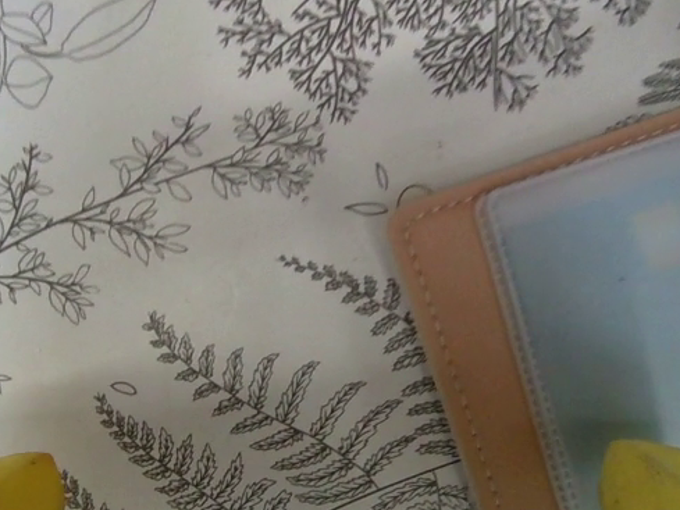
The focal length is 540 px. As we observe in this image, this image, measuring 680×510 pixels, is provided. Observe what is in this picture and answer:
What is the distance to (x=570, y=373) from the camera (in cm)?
10.3

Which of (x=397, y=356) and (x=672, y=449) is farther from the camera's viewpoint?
(x=397, y=356)

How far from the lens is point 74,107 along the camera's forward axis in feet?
0.340

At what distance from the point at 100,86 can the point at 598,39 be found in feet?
0.312

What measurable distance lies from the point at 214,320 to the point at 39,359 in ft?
0.120

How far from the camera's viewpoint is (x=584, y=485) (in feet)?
0.342

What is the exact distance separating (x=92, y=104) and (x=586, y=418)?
0.369 ft

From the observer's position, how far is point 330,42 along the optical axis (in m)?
0.104

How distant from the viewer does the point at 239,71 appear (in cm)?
10.4

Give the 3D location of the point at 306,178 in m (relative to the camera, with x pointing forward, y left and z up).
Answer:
(0.105, 0.006, 0.015)

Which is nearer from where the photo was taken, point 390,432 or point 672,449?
point 672,449

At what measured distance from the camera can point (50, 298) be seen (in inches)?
4.12

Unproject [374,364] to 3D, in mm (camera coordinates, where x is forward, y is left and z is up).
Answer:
(106, -7, -22)

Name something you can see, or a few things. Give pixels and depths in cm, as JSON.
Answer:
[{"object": "open holder", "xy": [447, 360], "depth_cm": 10.4}, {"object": "table", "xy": [149, 150], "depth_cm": 10.4}]

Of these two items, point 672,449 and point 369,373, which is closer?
point 672,449

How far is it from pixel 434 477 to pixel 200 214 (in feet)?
0.228

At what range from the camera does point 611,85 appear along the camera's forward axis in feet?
0.344

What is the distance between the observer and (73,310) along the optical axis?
105mm
